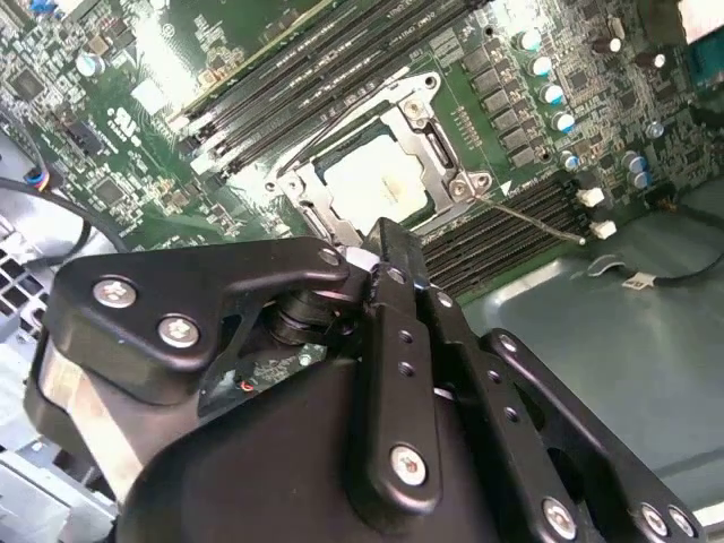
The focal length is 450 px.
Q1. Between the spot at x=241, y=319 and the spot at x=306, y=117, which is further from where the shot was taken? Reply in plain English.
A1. The spot at x=306, y=117 is farther.

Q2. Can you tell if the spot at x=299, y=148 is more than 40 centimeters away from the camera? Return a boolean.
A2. false

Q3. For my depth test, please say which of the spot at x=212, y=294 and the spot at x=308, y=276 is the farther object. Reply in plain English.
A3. It would be the spot at x=308, y=276.

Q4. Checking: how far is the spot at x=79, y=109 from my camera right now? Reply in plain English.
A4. It's about 21.9 centimeters away.

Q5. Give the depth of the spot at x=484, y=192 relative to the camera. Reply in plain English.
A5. That's 23.6 centimeters.

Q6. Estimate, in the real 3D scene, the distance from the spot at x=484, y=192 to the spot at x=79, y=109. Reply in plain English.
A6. That's roughly 20.8 centimeters.

